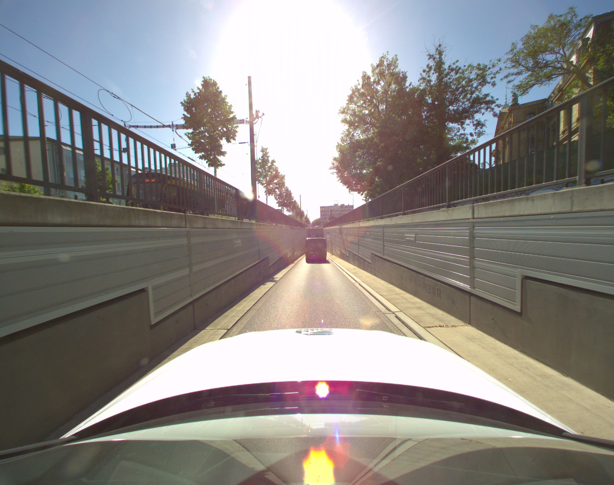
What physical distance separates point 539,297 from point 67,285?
16.2 feet

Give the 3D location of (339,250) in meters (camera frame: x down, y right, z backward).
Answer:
(1.06, 3.09, -25.40)

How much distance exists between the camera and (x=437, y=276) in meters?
5.03

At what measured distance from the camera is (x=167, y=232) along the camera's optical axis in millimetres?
3436

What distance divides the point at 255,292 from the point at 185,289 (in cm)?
349

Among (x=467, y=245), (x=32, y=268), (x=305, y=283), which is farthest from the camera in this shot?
(x=305, y=283)

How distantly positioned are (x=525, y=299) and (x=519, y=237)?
79 centimetres

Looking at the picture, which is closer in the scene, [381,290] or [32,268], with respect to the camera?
[32,268]

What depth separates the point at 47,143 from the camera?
210cm

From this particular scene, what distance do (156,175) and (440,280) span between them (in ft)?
18.5

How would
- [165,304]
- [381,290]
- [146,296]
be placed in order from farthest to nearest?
[381,290], [165,304], [146,296]

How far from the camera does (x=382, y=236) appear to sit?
9048 millimetres

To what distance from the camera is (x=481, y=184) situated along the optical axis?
3908 millimetres

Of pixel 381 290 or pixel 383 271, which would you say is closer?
pixel 381 290

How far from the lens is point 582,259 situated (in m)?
2.31

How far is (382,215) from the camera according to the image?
31.7ft

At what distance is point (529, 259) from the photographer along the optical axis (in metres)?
2.87

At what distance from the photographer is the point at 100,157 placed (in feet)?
8.23

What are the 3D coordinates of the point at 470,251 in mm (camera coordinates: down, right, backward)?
(169, 2729, -3933)

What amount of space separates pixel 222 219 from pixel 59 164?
3.48 m

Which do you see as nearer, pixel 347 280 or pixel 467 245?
pixel 467 245

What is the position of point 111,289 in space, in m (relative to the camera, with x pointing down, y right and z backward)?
(0.51, -2.13, -2.44)

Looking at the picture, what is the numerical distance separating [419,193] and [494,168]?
8.45 ft
